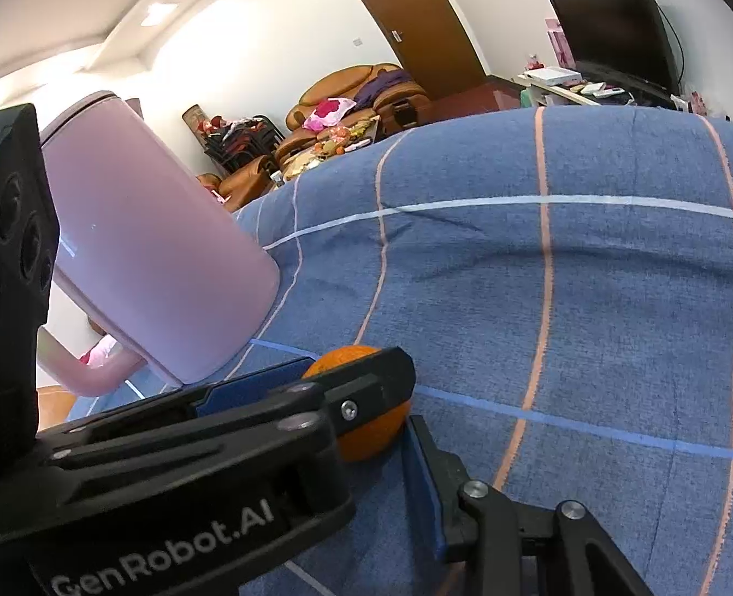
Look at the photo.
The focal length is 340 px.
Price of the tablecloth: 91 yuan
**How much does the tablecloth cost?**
The tablecloth costs 91 yuan.

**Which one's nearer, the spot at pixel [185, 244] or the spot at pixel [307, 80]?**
The spot at pixel [185, 244]

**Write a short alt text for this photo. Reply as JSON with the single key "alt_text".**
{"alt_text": "A black gripper reaches around an orange on a blue checked cloth, with a pink container with a handle nearby and a living room behind."}

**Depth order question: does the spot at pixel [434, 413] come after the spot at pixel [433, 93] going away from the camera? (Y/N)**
N

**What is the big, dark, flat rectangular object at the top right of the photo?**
It looks like a flat-screen television.

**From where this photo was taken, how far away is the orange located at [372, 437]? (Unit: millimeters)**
107 millimeters

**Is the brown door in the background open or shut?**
It looks shut.

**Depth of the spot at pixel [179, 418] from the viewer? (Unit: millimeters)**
107 millimeters

